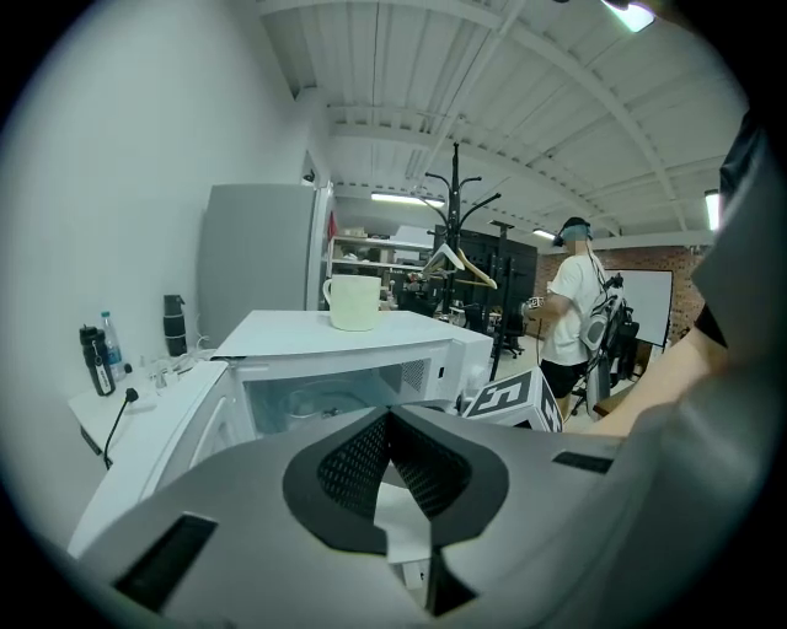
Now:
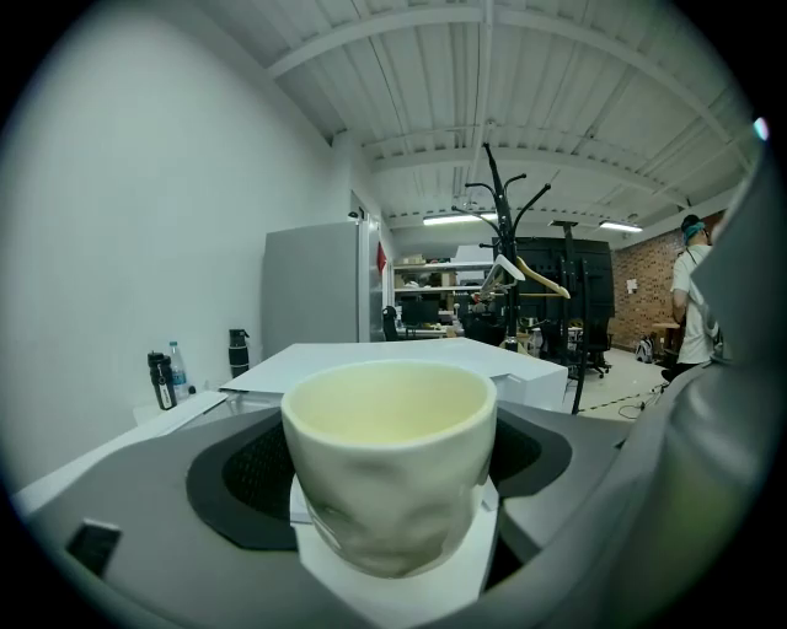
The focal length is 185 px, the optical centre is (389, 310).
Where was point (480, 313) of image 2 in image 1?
[414, 292]
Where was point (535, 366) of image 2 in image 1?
[471, 335]
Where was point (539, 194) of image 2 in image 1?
[489, 199]
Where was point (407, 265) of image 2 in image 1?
[348, 237]
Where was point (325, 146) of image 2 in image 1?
[289, 98]
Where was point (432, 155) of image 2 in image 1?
[395, 132]
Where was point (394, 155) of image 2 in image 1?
[357, 123]
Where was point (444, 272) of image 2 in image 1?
[383, 248]
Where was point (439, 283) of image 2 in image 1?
[377, 258]
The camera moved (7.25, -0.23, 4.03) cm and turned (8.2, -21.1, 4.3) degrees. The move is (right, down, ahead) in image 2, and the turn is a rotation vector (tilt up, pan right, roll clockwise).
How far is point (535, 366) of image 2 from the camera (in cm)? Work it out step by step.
Same point in image 1: (471, 335)
Lens distortion: too large to triangulate
Estimated depth ≈ 21.9 cm
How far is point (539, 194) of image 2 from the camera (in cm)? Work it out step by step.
Same point in image 1: (489, 199)
Lens distortion: too large to triangulate
Estimated depth ≈ 47.9 cm
